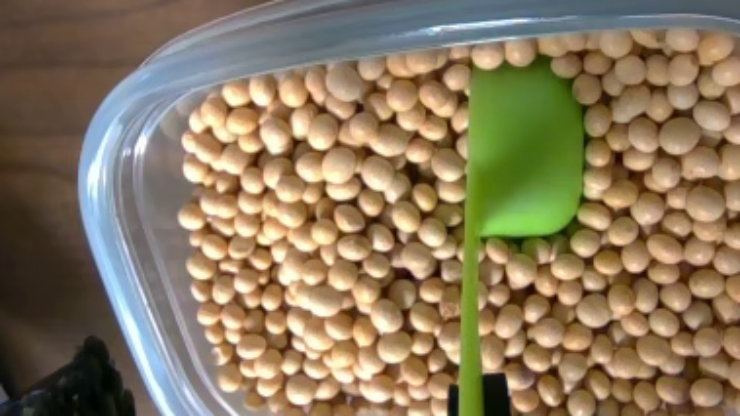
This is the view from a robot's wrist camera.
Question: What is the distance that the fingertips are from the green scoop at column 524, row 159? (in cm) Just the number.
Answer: 5.4

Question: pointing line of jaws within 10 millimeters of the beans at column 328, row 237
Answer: nope

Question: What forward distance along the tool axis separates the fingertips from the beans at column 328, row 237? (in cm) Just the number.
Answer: 5.2

